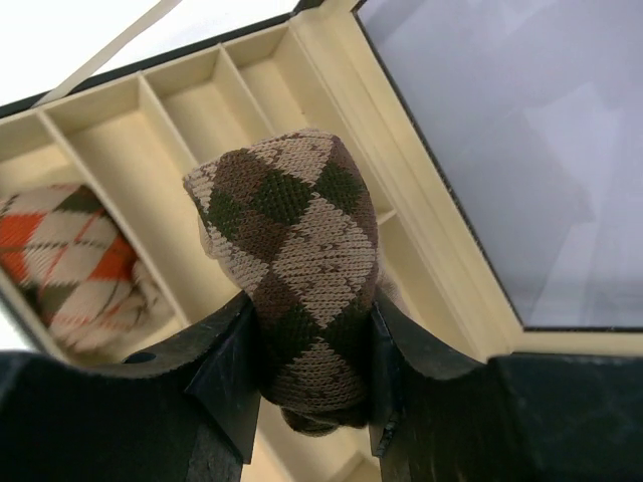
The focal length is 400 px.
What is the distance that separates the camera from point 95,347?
0.684 feet

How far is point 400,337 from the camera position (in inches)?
3.50

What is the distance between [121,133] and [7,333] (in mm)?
141

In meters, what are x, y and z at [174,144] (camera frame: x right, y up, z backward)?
(-0.102, 0.062, -0.258)

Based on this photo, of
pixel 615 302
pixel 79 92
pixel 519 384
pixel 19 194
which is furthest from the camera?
pixel 615 302

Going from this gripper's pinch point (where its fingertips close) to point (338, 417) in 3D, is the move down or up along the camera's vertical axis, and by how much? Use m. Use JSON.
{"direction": "down", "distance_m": 0.032}

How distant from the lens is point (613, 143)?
0.220 metres

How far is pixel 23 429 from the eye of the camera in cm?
3.4

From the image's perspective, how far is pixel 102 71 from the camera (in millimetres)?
226

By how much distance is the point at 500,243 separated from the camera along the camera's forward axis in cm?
31.4

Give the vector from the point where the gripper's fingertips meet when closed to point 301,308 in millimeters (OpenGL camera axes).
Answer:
(-2, 0, 45)

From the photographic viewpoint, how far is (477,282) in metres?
0.320

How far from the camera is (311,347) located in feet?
0.341

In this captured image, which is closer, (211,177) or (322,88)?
(211,177)

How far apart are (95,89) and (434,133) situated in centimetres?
23.2

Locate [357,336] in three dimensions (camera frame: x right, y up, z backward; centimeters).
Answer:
(0.7, -2.6, -10.7)

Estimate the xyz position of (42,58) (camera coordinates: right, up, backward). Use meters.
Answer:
(-0.178, 0.112, -0.242)

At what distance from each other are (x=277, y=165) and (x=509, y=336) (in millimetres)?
291

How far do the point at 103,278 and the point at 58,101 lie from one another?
102mm

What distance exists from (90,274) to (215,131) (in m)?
0.144

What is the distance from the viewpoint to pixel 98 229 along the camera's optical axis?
8.36 inches

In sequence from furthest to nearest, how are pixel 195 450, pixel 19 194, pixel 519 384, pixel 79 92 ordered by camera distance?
pixel 79 92
pixel 19 194
pixel 195 450
pixel 519 384

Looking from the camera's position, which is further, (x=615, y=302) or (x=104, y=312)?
(x=615, y=302)

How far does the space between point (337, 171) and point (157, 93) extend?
0.218m

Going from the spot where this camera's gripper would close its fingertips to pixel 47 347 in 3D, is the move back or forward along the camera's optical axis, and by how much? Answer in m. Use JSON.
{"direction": "forward", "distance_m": 0.049}

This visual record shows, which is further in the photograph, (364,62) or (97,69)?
(364,62)

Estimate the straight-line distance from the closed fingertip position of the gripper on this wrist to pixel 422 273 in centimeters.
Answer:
19.8
